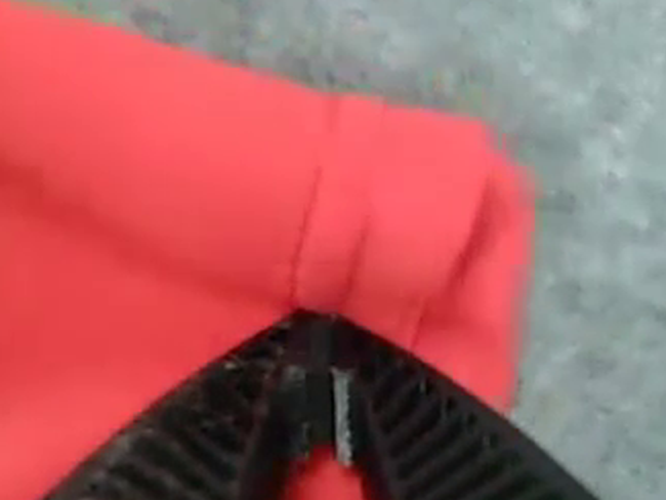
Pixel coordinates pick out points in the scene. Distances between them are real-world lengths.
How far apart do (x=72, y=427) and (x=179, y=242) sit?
1.19 inches

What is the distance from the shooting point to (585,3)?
13.5cm

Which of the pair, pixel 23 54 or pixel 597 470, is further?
pixel 597 470

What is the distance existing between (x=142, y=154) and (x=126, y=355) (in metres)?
0.029

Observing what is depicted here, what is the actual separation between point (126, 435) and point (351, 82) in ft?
0.194

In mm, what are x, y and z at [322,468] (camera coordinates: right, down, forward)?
(-1, 30, 131)

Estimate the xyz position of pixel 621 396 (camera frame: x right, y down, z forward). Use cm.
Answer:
(4.5, 2.3, 14.5)

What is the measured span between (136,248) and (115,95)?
0.069 ft

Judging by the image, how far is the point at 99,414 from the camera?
0.132 m

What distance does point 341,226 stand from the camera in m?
0.125

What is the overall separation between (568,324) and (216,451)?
0.208 feet

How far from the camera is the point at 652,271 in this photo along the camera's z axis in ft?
0.466

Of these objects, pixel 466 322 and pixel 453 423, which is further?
pixel 466 322

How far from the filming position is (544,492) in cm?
9.6

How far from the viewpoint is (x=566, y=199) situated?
0.457ft

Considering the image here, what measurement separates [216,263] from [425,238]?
0.094 feet

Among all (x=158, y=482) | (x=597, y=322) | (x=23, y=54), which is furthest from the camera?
(x=597, y=322)

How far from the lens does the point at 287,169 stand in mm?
123

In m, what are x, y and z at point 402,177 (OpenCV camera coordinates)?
(0.009, -0.010, 0.126)

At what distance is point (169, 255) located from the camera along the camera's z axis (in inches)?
5.02

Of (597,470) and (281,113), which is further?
(597,470)

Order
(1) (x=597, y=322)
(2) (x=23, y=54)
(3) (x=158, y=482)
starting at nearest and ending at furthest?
(3) (x=158, y=482) < (2) (x=23, y=54) < (1) (x=597, y=322)

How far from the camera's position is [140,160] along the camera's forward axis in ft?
0.399
